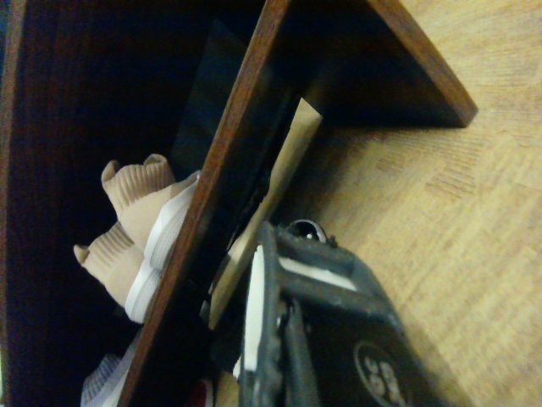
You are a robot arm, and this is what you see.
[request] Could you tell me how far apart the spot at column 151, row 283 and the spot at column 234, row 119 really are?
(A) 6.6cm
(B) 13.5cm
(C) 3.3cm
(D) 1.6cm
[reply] B
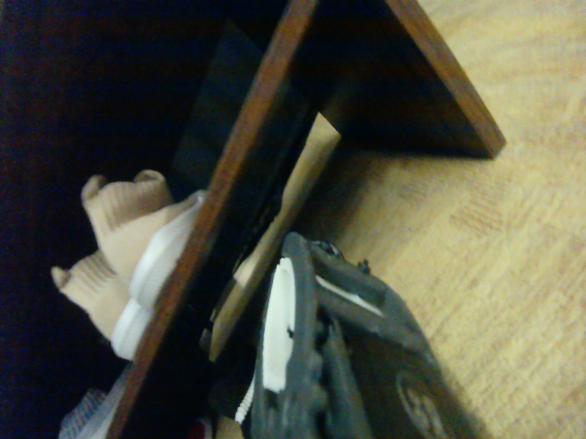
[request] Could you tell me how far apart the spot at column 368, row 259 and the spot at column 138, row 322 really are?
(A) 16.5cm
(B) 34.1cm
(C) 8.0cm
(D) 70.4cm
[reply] A
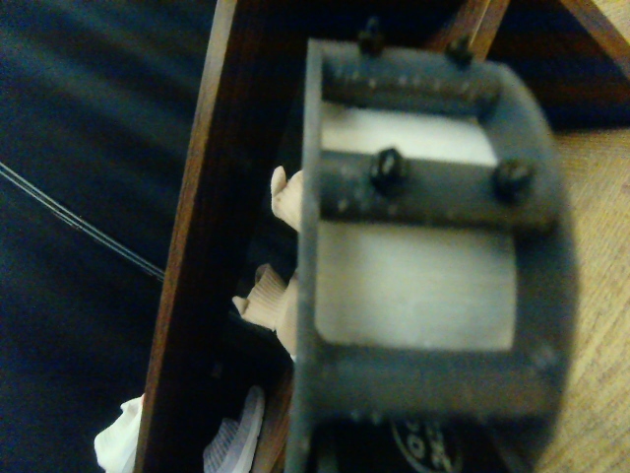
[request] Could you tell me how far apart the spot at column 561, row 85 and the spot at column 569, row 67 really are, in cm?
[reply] 1.8cm.
